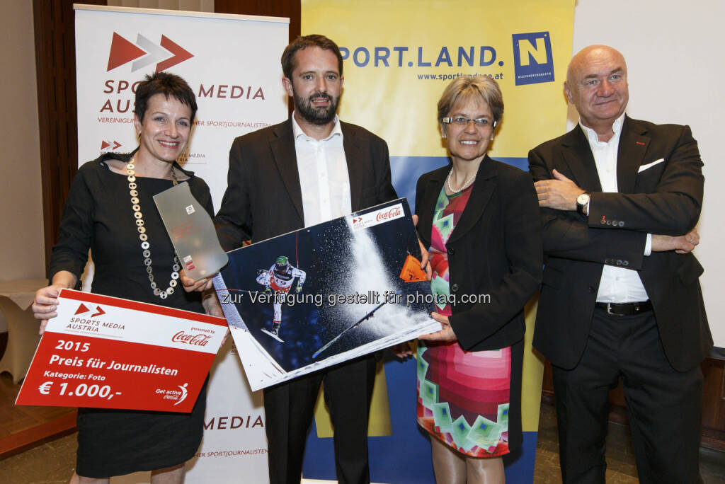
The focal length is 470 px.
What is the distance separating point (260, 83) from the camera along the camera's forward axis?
9.20ft

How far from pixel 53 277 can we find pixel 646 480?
2.59m

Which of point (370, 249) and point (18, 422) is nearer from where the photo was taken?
point (370, 249)

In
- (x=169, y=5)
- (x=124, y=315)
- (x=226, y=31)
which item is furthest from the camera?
(x=169, y=5)

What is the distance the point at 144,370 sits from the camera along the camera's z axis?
5.65ft

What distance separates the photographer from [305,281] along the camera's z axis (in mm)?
1741

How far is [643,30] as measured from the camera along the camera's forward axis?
2771 mm

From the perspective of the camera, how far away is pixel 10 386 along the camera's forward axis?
14.1 feet

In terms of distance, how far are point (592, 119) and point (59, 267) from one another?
2274 mm

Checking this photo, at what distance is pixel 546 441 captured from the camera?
3602 mm

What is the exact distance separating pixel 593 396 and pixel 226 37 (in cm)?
271

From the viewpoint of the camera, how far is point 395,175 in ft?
9.29

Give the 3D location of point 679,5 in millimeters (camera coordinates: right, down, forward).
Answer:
(1802, -1347, 2646)

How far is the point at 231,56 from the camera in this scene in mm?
2766

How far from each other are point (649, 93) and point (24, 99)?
5.73m

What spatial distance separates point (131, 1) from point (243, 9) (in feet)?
4.31

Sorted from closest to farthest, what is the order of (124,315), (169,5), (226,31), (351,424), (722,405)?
(124,315)
(351,424)
(226,31)
(722,405)
(169,5)

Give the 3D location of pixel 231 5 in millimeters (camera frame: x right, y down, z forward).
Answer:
(-1321, -2382, 4680)

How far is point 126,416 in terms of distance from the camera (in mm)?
1858

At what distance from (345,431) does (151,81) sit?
1.63 m

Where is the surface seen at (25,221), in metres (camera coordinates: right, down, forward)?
(-3.66, -0.23, 5.05)

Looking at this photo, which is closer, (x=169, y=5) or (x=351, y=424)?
(x=351, y=424)

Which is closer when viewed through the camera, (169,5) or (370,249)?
(370,249)
